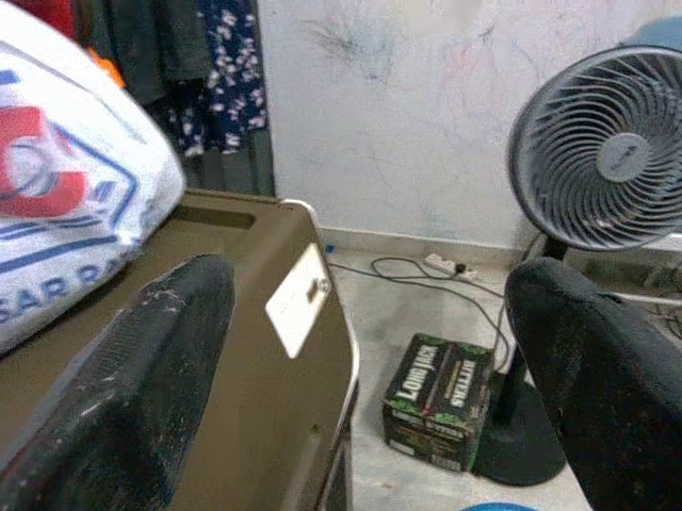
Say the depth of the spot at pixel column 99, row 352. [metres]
Maybe 0.061 meters.
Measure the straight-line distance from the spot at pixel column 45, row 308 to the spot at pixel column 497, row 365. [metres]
The distance is about 1.050 meters.
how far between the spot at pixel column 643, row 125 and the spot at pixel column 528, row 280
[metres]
0.571 meters or so.
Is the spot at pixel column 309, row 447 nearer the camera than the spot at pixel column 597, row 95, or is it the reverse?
The spot at pixel column 309, row 447 is closest.
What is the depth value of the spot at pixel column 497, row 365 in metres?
Its depth is about 1.100 meters.
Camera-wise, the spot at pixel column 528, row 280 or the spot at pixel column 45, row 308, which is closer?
Should be the spot at pixel column 528, row 280.
